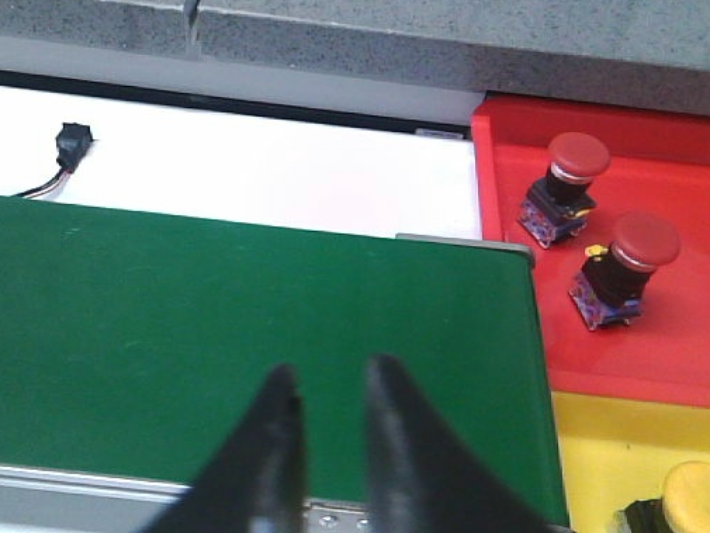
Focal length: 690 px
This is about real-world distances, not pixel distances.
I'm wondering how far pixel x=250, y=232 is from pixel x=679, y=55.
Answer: 32.9 centimeters
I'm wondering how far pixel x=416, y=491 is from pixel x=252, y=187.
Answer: 43.6 centimeters
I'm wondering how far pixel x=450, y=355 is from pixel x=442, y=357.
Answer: 0.5 centimeters
